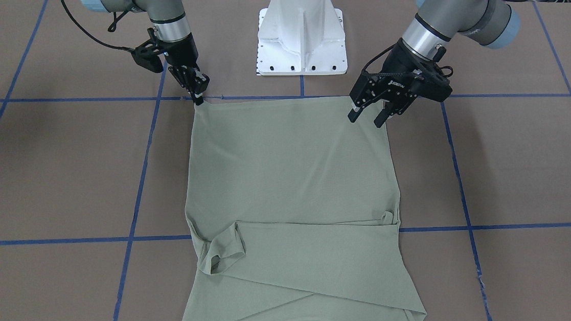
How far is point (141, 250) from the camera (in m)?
0.804
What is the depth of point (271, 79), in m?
1.018
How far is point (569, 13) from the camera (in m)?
1.197
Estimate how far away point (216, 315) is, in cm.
74.8
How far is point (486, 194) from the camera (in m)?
0.899
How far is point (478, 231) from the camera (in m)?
0.853
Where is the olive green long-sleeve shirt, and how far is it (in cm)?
(293, 218), 84.3 cm
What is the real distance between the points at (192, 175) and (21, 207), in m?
0.396
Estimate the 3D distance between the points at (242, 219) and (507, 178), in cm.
68.4
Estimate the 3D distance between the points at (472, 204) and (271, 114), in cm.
57.8
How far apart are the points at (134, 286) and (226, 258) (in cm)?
20.2
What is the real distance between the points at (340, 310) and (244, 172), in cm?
40.5
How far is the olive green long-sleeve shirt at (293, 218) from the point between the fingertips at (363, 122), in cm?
28.2
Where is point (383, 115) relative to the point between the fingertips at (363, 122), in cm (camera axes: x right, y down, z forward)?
4.2, -1.4, -0.3
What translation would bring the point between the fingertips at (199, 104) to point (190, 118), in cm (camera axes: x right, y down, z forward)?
-2.7, 3.6, 1.1
